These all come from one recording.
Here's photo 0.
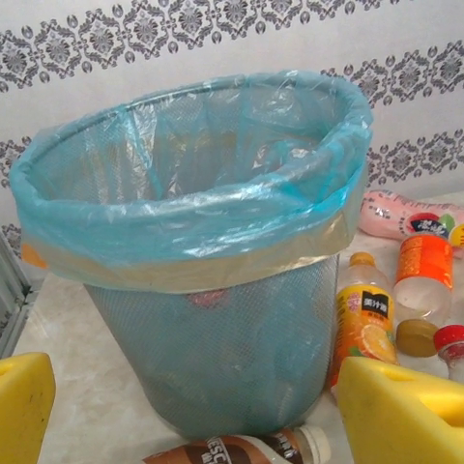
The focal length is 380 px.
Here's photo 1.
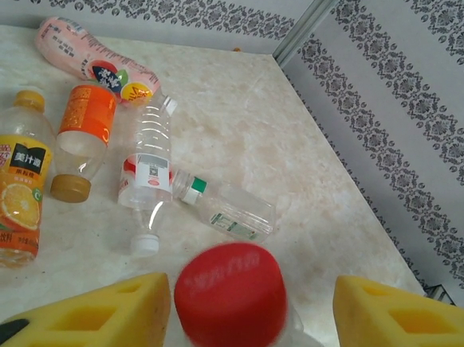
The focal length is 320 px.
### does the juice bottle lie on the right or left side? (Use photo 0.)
right

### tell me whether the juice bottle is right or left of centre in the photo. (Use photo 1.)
left

